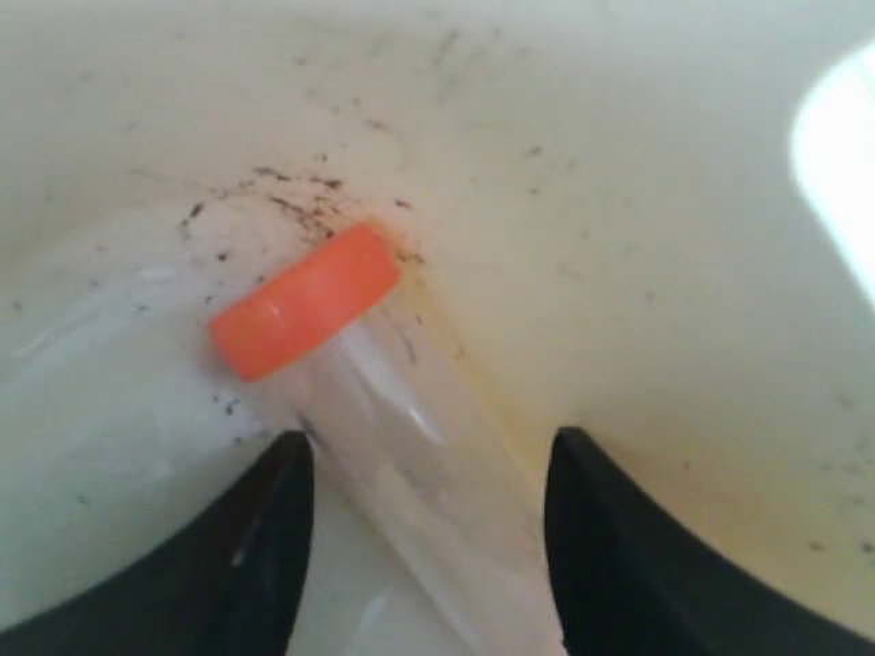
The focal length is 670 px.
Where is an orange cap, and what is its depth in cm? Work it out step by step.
Location: (241, 331)
Endpoints: (225, 357), (387, 250)
Apparent span = √((387 - 225)² + (357 - 250)²) = 194 px
Actual span ≈ 3.2 cm
Distance = focal length · actual span / apparent span = 670 · 3.2 / 194 = 11.1 cm
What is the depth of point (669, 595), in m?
0.071
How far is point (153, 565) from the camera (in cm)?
7.6
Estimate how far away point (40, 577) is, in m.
0.101
